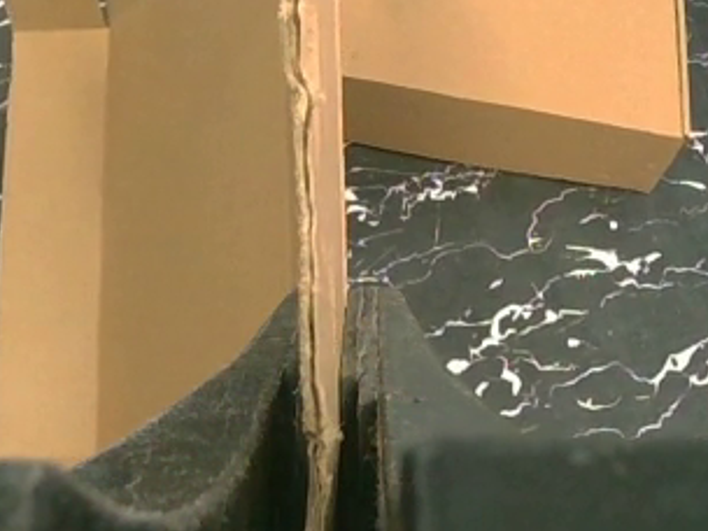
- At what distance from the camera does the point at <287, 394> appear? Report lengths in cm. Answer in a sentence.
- From the lens, the point at <287, 394> is about 10.4 centimetres away.
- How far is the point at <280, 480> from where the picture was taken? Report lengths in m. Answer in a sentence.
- The point at <280, 480> has a depth from the camera of 0.098 metres.
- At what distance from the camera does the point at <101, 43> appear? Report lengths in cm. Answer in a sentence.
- The estimated depth of the point at <101, 43> from the camera is 54.5 centimetres.
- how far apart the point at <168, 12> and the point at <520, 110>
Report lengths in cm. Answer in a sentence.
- The estimated distance from the point at <520, 110> to the point at <168, 12> is 21.8 centimetres.
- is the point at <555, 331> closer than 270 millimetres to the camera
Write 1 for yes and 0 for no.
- 0
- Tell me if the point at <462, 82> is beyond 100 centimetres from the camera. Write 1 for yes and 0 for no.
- 0
